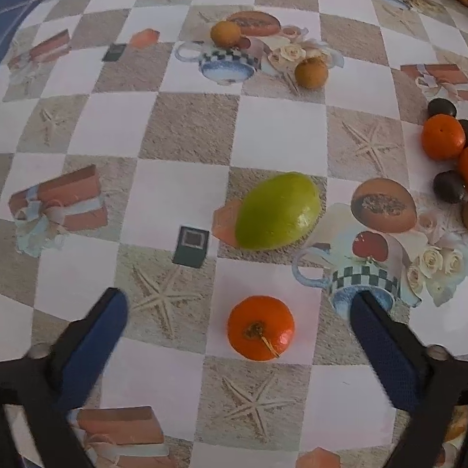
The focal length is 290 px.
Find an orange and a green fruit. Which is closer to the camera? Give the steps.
Orange: pixel (443, 138), depth ≈ 17.3 cm
Green fruit: pixel (279, 210), depth ≈ 15.3 cm
Depths: 15.3 < 17.3
Closer: green fruit
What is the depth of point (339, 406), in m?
0.148
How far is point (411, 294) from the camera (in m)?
0.167
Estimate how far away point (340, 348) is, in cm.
16.0
